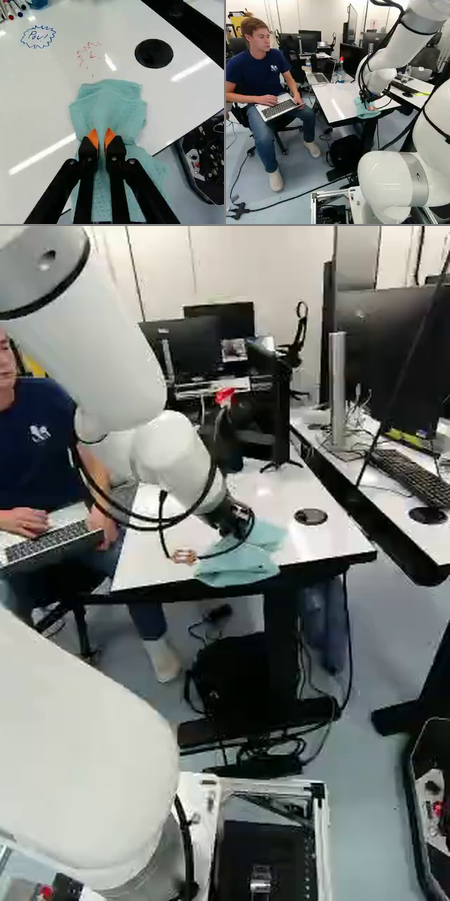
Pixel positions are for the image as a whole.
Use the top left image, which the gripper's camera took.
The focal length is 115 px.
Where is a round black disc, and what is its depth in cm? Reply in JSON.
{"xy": [153, 53], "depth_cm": 27.9}
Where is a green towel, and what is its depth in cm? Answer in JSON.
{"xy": [110, 101], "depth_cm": 21.7}
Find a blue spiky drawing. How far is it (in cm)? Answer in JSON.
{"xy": [38, 37], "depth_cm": 33.9}
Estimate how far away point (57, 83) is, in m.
0.283
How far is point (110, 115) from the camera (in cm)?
20.5
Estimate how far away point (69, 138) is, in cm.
23.8
